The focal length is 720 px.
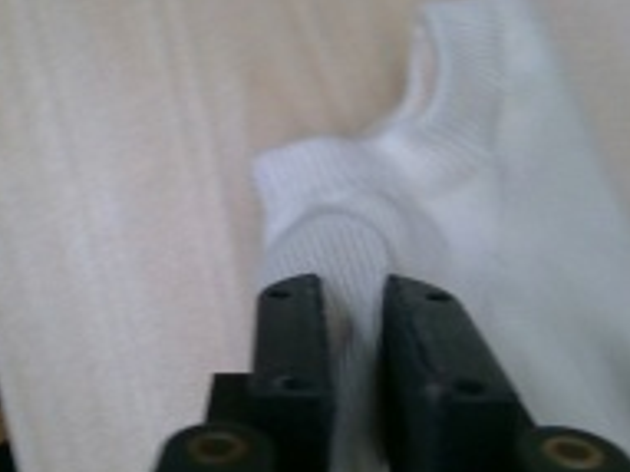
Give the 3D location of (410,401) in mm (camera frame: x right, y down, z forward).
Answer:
(11, 18, 79)

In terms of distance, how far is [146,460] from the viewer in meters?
0.135

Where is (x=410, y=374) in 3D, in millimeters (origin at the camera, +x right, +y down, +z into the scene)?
(11, 16, 80)

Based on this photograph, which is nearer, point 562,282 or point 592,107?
point 562,282

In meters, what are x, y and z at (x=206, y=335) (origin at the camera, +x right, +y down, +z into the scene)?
(-0.021, 0.019, 0.138)

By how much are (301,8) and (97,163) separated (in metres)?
0.053

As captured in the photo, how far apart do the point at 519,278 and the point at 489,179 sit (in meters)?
0.018

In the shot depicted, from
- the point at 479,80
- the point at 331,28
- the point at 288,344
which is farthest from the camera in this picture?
the point at 331,28

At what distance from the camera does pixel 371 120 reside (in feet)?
0.440

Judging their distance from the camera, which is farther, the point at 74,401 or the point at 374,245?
the point at 74,401

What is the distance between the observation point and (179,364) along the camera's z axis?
138 millimetres

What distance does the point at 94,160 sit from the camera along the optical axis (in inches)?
5.81

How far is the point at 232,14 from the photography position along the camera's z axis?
0.495 ft

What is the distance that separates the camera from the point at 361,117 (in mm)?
142

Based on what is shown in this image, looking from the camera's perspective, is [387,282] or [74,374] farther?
[74,374]

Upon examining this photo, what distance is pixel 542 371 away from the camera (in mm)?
110

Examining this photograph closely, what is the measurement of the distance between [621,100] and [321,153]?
0.059m

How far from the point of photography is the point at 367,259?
112 mm

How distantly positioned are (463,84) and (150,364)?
3.07 inches

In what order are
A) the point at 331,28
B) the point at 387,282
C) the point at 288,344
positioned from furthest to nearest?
the point at 331,28 → the point at 387,282 → the point at 288,344

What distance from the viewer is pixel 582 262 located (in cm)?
11.5

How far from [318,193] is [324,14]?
0.046 metres

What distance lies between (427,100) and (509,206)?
2.3cm
